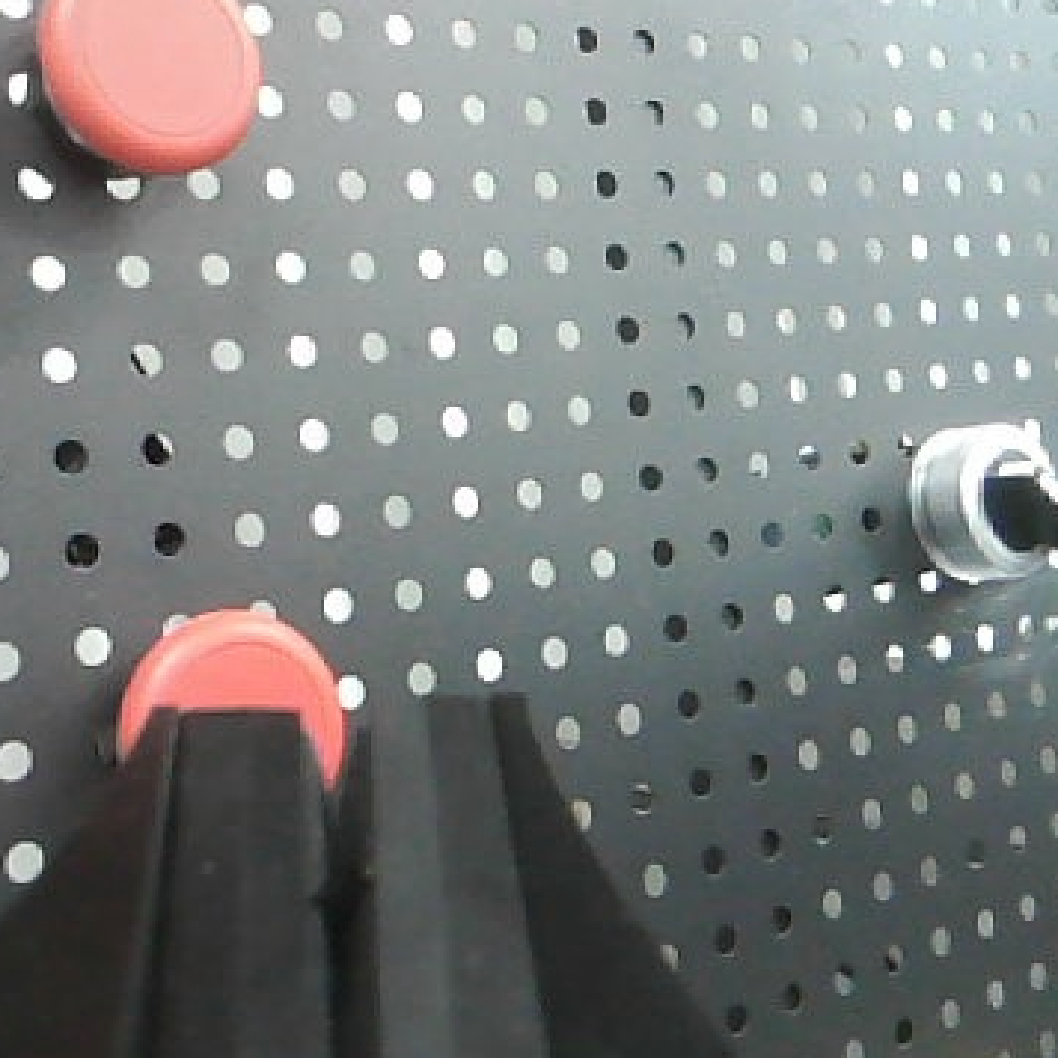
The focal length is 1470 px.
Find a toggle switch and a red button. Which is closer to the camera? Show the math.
Toggle switch: at (982, 503), depth ~ 33.4 cm
Red button: at (239, 661), depth ~ 23.4 cm
Compare the depths: 23.4 < 33.4
Closer to the camera: red button
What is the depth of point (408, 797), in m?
0.098
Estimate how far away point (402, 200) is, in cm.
28.3
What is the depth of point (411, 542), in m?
0.275
